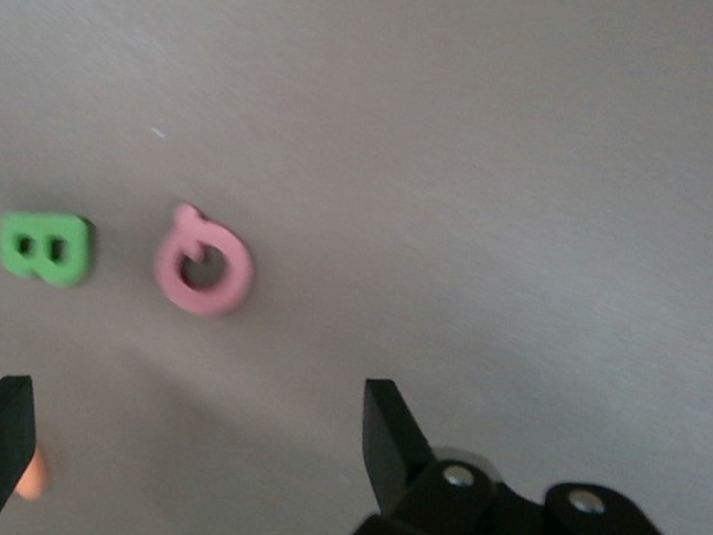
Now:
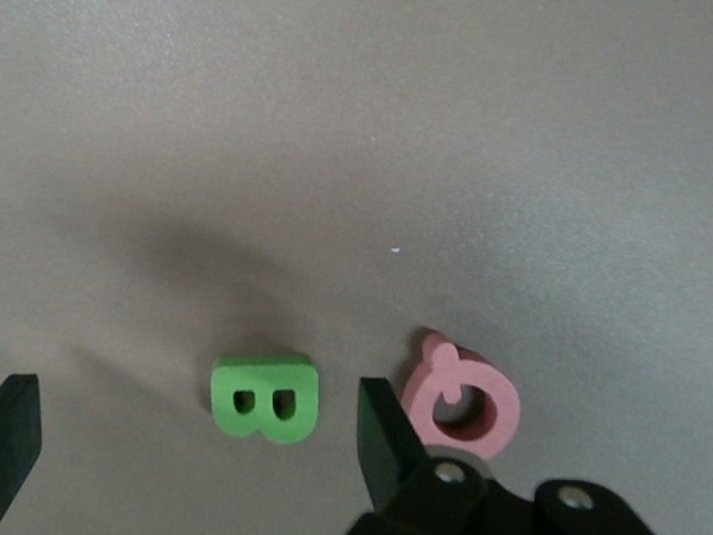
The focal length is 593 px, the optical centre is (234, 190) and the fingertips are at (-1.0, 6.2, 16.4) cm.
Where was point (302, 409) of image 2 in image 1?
[72, 257]
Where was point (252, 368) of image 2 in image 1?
[32, 217]
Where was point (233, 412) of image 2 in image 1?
[15, 253]
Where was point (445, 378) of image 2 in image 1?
[190, 238]
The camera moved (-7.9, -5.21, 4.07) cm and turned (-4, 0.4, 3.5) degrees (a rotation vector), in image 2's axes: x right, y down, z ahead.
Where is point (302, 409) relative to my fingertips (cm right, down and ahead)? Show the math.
Match in image 1: (72, 257)
Lens distortion: small
With the camera's turn undone = (72, 257) rotated by (4, -0.4, -3.5) degrees = (72, 225)
Shift in x = 72 - 302 = -230 px
Pixels from centre = 72 - 234 = -162 px
Depth = (focal length * move right - pixels from centre * move ahead) / shift = (593 * (-7.9) - (-162) * 4.07) / (-230) = (-4684.7 - (-659.34)) / (-230) = -4025.36 / (-230) = 17.5 cm
Right of the camera = (x - centre x) * depth / focal length = (302 - 234) * 17.5 / 593 = 2.0 cm
Down from the camera = (y - centre y) * depth / focal length = (409 - 190) * 17.5 / 593 = 6.5 cm
Offset = (right, down, depth) - fingertips = (2.0, 6.5, 17.5) - (-1.0, 6.2, 16.4) = (3.0, 0.3, 1.1) cm
Between the fingers? maybe
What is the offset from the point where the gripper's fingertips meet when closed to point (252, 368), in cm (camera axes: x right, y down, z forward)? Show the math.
Match in image 1: (32, 217)
Lens distortion: small
With the camera's turn undone = (32, 217) rotated by (4, -0.4, -3.5) degrees = (28, 188)
Shift in x = 28 - 252 = -224 px
Pixels from centre = 28 - 234 = -206 px
Depth = (focal length * move right - pixels from centre * move ahead) / shift = (593 * (-7.9) - (-206) * 4.07) / (-224) = (-4684.7 - (-838.42)) / (-224) = -3846.28 / (-224) = 17.2 cm
Right of the camera = (x - centre x) * depth / focal length = (252 - 234) * 17.2 / 593 = 0.5 cm
Down from the camera = (y - centre y) * depth / focal length = (368 - 190) * 17.2 / 593 = 5.2 cm
Offset = (right, down, depth) - fingertips = (0.5, 5.2, 17.2) - (-1.0, 6.2, 16.4) = (1.5, -1.0, 0.8) cm
Between the fingers? maybe
